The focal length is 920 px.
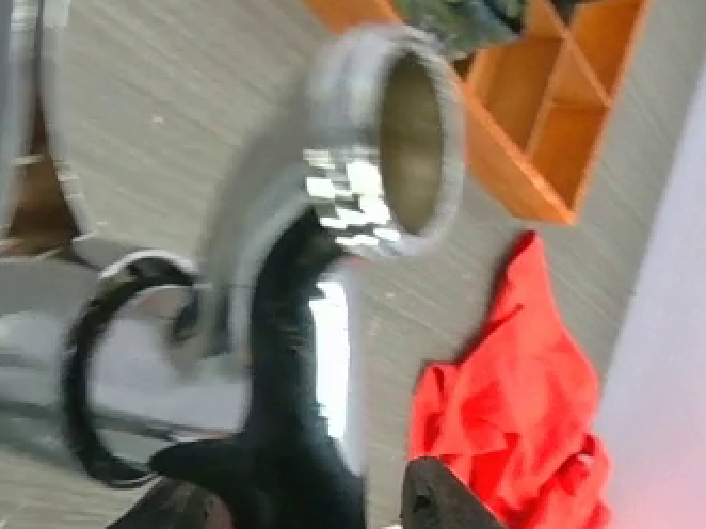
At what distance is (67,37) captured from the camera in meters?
0.369

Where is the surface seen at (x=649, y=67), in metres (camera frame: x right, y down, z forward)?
(0.255, -0.168, 0.823)

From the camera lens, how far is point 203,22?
1.387ft

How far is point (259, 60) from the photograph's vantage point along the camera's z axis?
453 millimetres

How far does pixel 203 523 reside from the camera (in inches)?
4.50

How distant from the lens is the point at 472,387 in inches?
24.98

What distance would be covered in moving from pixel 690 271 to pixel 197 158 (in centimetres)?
59.0

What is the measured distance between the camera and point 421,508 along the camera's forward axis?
0.120 m

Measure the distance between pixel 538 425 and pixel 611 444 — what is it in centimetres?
18.6

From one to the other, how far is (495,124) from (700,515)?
1.467 feet

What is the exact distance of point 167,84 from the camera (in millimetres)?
411

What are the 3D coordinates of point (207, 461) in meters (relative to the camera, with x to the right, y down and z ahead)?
(-0.018, 0.024, 0.110)

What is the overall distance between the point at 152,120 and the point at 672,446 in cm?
60.5

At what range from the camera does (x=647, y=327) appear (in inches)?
34.50

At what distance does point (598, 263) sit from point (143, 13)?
0.518 m

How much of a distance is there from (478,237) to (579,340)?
21.2cm

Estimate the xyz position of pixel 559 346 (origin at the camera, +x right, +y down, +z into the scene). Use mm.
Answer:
(163, 66, 731)

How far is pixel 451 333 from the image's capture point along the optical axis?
629 mm
